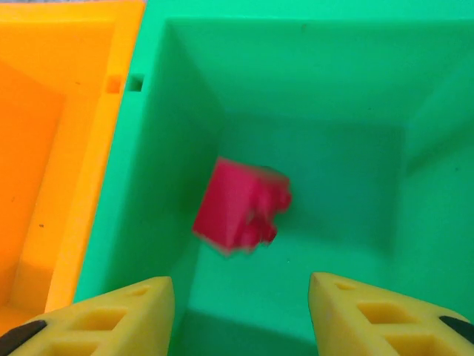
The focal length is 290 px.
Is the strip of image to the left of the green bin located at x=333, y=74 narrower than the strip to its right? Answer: no
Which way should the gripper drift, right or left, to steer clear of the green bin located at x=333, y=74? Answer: left
